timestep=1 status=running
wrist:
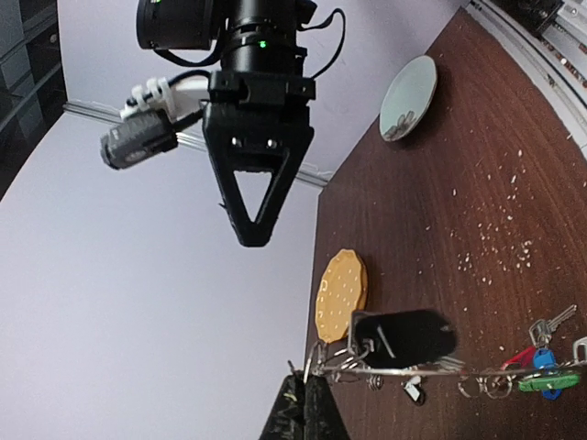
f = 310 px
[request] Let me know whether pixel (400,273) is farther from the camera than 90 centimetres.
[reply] No
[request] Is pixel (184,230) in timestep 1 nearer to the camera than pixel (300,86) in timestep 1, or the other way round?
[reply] The closer one is pixel (300,86) in timestep 1.
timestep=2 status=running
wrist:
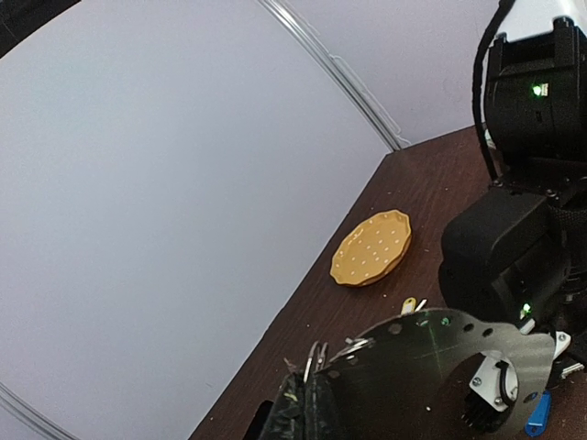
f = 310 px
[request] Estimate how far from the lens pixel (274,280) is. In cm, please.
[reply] I'd say 72.8 centimetres.
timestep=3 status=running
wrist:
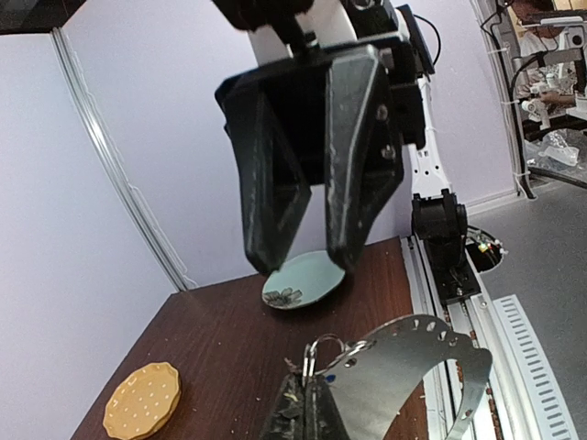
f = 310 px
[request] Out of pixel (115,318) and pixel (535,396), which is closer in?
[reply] It's pixel (535,396).
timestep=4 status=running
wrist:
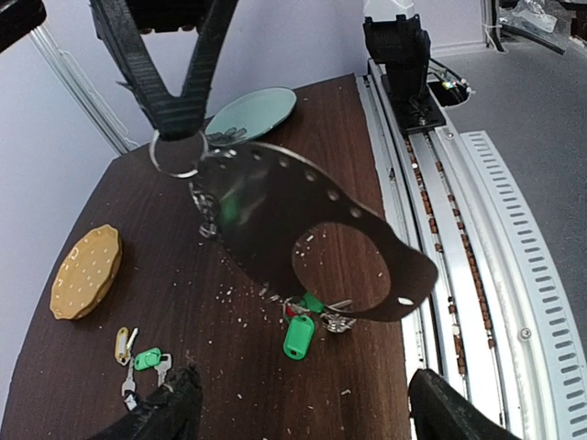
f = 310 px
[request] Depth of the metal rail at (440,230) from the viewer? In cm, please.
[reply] About 30.1 centimetres from the camera.
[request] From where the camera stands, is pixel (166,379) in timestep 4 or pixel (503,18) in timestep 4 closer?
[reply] I'd say pixel (166,379) in timestep 4.
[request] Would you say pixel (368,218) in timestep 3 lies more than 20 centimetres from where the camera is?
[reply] No
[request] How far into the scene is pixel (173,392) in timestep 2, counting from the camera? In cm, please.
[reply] 57.7 centimetres or so.
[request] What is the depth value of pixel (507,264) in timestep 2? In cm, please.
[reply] I'd estimate 11.8 centimetres.
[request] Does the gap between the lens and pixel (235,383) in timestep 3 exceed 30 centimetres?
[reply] Yes
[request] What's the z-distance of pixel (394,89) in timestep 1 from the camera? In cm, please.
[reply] The depth is 61.5 centimetres.
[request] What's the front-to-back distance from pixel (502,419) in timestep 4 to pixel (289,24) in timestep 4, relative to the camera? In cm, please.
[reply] Around 37.1 centimetres deeper.
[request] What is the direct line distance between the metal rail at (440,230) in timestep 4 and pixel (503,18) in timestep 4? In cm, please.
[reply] Best guess: 66.2 centimetres.
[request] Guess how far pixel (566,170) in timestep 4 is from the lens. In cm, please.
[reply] 27.9 centimetres from the camera.
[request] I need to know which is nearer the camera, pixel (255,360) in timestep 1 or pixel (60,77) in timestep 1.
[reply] It's pixel (255,360) in timestep 1.
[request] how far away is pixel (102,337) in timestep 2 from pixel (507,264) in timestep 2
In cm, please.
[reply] They're about 67.6 centimetres apart.
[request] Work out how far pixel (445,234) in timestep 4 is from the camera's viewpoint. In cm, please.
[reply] Around 29.6 centimetres.
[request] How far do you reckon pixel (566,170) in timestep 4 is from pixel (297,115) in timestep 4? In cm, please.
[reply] Roughly 44.3 centimetres.
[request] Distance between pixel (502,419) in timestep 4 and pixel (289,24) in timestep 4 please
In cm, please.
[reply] approx 70.7 centimetres
